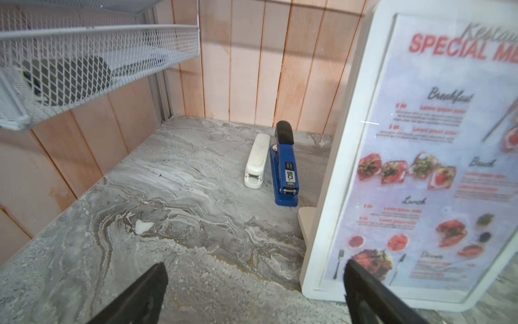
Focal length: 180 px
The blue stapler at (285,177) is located 6.6 inches from the end effector's fingertips.
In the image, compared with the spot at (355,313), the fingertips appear higher.
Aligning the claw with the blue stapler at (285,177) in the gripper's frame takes 1.7 inches to the right and 1.6 inches down.
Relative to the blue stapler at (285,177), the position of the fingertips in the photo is lower.
